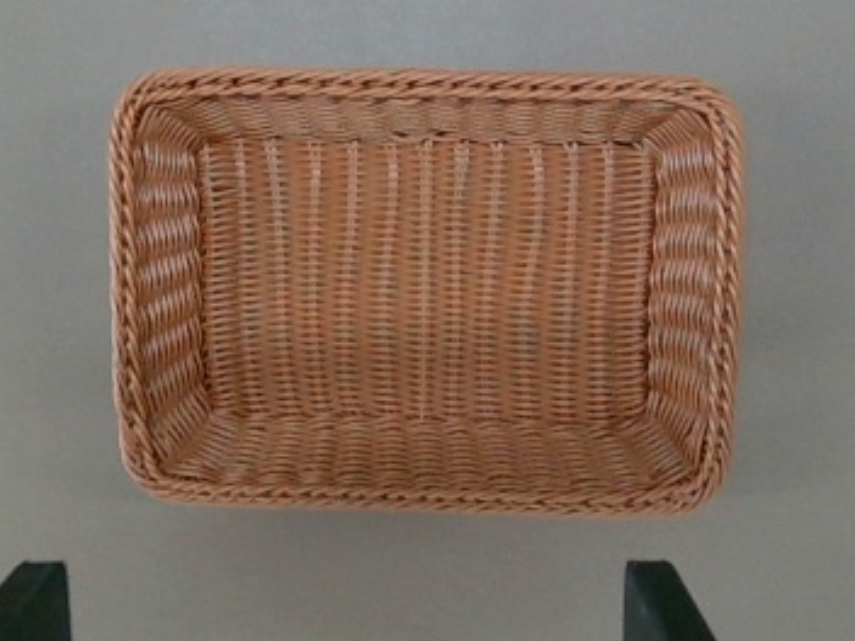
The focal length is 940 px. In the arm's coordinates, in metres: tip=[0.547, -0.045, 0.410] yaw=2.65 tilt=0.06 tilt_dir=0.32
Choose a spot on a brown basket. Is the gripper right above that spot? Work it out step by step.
Brown basket: at (409, 287)
Going straight down, the gripper lands at: (420, 239)
Gap right in the image: about -0.008 m
Gap up in the image: about -0.030 m
Image right, in the arm's axes = (cos(yaw), sin(yaw)) = (cos(2.65), sin(2.65)) = (-0.882, 0.472)
Image up, in the arm's axes = (-sin(yaw), cos(yaw)) = (-0.472, -0.882)
Move = gap right * image right + gap up * image up = -0.008 * (-0.882, 0.472) + (-0.030) * (-0.472, -0.882) = (0.021, 0.023) m
New position = tip + move = (0.547, -0.045) + (0.021, 0.023) = (0.568, -0.022) m
Distance to move = sqrt(0.021^2 + 0.023^2) = 0.031 m
Lined up (within 0.02 m)? 0.031 >= 0.02, so no
